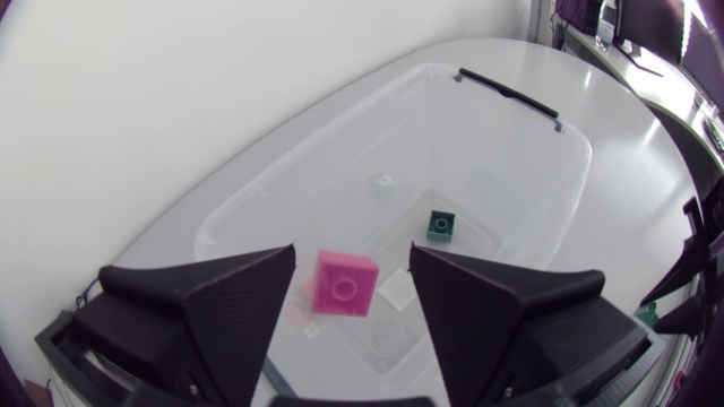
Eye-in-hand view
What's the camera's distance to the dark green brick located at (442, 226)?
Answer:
297 mm
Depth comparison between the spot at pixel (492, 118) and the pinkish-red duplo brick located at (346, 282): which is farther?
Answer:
The spot at pixel (492, 118)
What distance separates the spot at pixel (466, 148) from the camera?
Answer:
264 mm
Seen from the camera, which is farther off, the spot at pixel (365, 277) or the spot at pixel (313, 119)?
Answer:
The spot at pixel (313, 119)
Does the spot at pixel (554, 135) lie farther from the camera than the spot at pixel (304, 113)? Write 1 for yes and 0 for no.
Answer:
0
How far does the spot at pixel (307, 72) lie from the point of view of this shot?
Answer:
495 mm
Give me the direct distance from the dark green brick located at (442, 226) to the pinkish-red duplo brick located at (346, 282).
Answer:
238 mm
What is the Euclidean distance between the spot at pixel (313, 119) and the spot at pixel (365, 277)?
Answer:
457 mm
